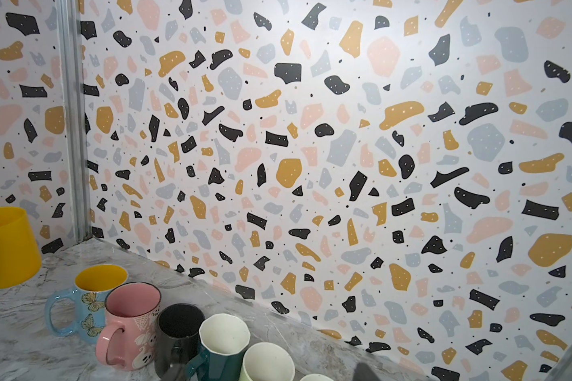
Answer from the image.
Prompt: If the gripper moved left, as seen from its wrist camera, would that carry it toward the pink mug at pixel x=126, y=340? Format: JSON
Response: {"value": "yes"}

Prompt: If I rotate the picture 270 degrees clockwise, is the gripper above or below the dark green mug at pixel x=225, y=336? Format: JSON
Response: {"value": "above"}

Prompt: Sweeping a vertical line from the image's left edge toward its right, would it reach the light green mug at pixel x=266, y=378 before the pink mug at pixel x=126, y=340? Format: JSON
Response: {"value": "no"}

